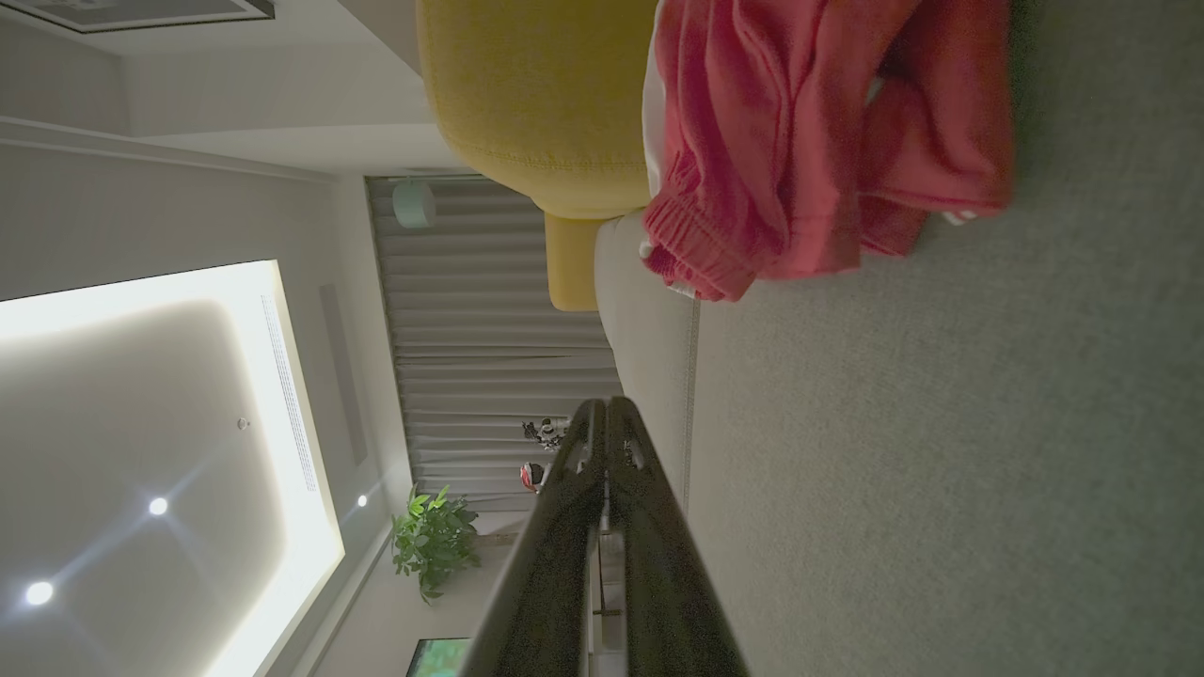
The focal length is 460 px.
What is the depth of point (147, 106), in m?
1.64
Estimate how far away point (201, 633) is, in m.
2.22
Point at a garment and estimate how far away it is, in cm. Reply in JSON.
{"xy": [809, 175], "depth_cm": 14.1}
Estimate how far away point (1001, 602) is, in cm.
13.2
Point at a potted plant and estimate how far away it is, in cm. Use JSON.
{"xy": [433, 529], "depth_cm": 357.5}
